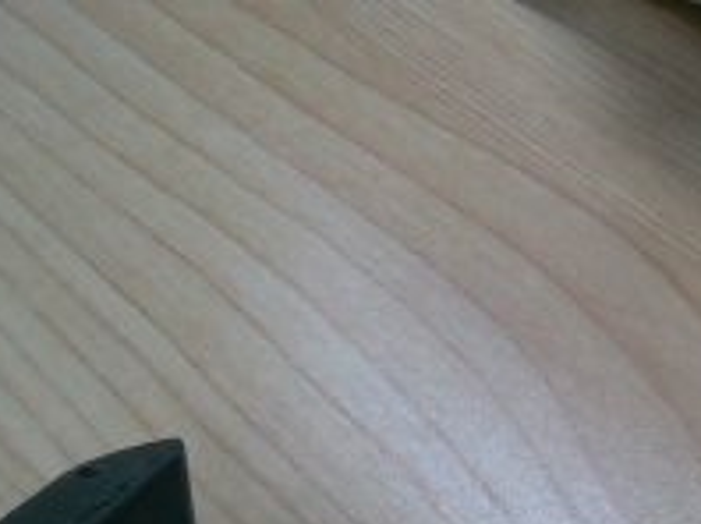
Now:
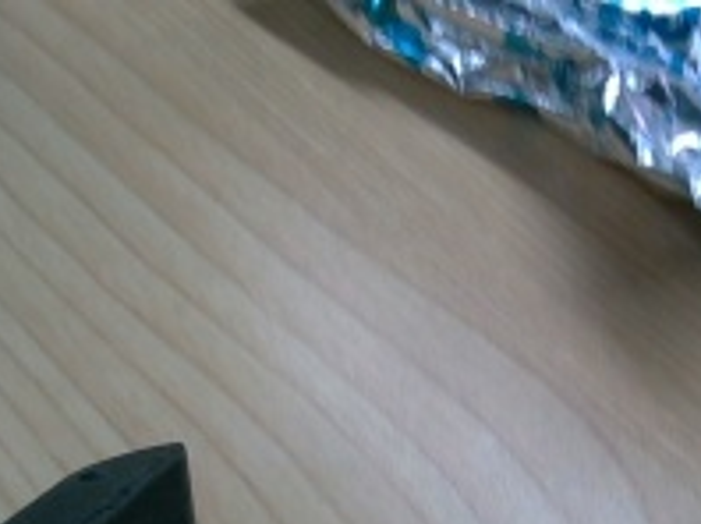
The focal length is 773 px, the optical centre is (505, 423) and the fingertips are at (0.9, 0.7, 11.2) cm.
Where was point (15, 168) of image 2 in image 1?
out of view
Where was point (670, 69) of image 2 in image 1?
out of view
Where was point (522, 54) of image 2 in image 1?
out of view
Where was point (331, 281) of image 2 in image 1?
[344, 120]
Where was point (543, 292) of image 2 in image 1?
[583, 125]
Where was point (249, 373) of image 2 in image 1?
[255, 214]
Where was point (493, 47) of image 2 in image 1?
out of view
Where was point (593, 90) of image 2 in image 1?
out of view
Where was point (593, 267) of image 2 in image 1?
[636, 99]
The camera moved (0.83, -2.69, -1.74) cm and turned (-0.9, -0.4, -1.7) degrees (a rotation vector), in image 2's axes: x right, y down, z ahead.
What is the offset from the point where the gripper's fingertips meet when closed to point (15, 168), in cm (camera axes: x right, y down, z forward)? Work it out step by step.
In image 1: out of view, so can't triangulate
Estimated depth: about 15.9 cm
Right of the camera = (x - centre x) * depth / focal length = (15 - 505) * 15.9 / 773 = -10.1 cm
Down from the camera = (y - centre y) * depth / focal length = (168 - 423) * 15.9 / 773 = -5.2 cm
From the fingertips = (right, down, depth) - fingertips = (-10.1, -5.2, 15.9) - (0.9, 0.7, 11.2) = (-11.0, -5.9, 4.7) cm
Would the fingertips close on that exact spot? no
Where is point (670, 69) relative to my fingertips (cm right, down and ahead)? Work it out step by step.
In image 1: out of view, so can't triangulate
Estimated depth: about 13.9 cm
Right of the camera = (x - centre x) * depth / focal length = (670 - 505) * 13.9 / 773 = 3.0 cm
Down from the camera = (y - centre y) * depth / focal length = (69 - 423) * 13.9 / 773 = -6.4 cm
From the fingertips = (right, down, depth) - fingertips = (3.0, -6.4, 13.9) - (0.9, 0.7, 11.2) = (2.1, -7.1, 2.7) cm
Would the fingertips close on that exact spot? no
